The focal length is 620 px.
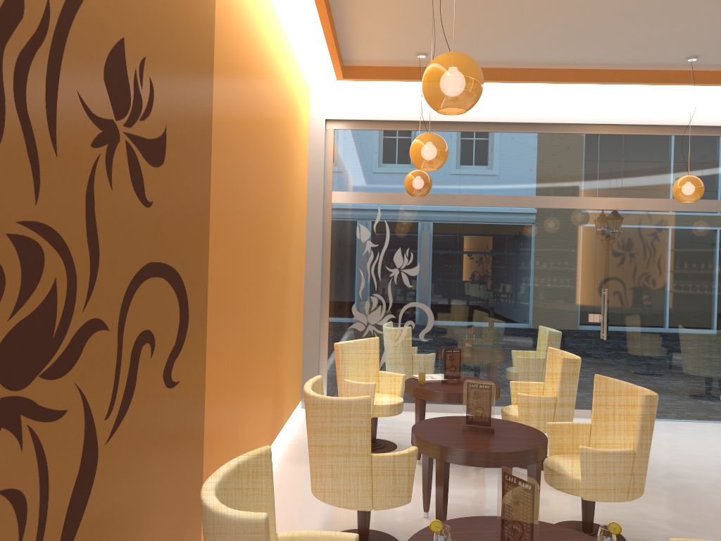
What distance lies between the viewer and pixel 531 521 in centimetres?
219

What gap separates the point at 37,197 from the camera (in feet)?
5.91

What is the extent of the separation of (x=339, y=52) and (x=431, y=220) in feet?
7.36

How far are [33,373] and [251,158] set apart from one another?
295 centimetres

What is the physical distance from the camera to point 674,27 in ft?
18.7

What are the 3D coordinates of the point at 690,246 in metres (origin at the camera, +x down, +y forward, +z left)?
(-0.29, 7.41, -3.91)

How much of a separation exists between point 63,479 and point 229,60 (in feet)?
8.89

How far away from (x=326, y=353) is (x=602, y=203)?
3767 mm

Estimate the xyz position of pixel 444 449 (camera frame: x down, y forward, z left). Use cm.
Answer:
(107, 374, -50)

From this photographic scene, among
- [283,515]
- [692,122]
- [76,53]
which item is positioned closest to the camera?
[76,53]

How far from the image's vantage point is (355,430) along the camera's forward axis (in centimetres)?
350

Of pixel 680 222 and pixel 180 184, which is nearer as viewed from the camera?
pixel 180 184

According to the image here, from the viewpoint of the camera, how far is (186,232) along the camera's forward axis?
10.3ft

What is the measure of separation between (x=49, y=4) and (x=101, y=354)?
1.15 metres

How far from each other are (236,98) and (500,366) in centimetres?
483

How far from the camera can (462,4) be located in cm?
534

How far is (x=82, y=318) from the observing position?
2088mm

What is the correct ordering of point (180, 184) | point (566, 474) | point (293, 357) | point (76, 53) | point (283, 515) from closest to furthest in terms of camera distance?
point (76, 53) < point (180, 184) < point (566, 474) < point (283, 515) < point (293, 357)

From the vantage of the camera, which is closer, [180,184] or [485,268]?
[180,184]

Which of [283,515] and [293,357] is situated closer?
[283,515]

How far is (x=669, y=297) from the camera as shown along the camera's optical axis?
24.4 ft

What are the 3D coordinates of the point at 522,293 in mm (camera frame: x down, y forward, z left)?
(275, 7502, -1941)

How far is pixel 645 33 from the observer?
5.86 m
